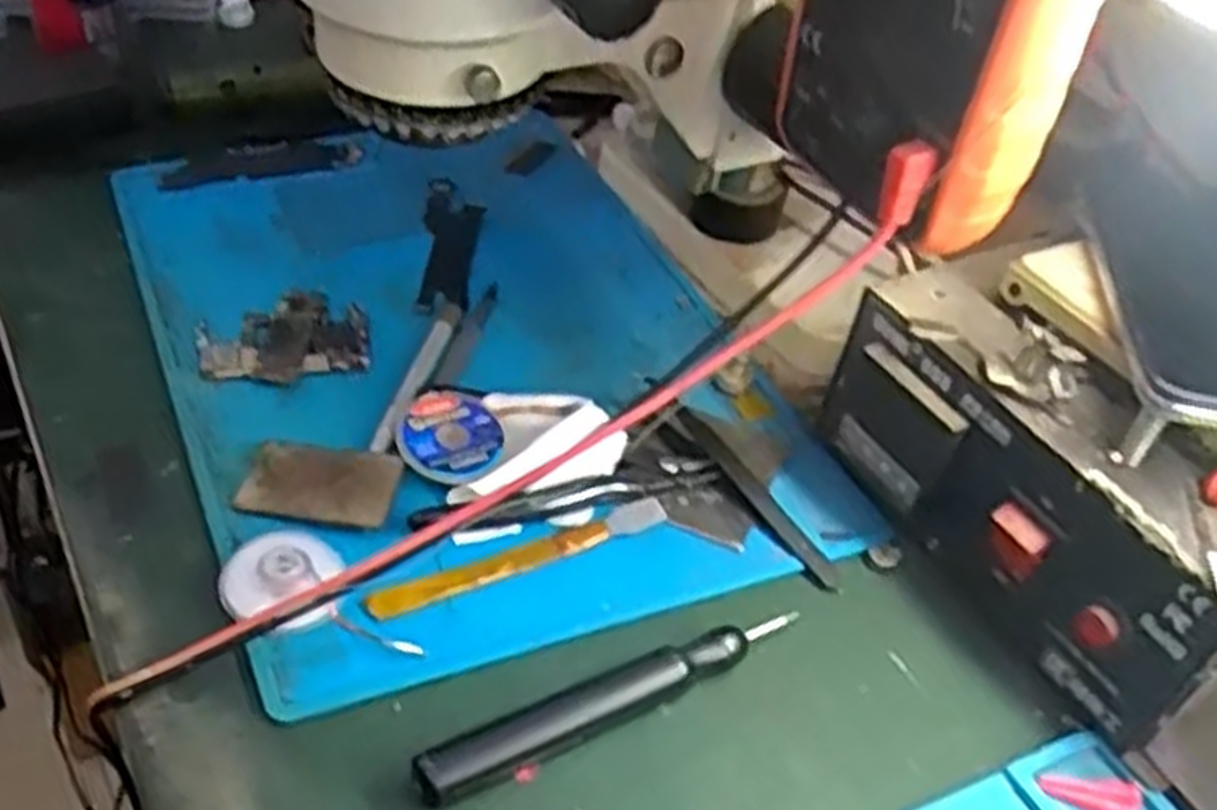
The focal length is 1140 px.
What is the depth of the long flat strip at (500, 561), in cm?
42.9
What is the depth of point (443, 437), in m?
0.456
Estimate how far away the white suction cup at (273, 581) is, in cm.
40.7
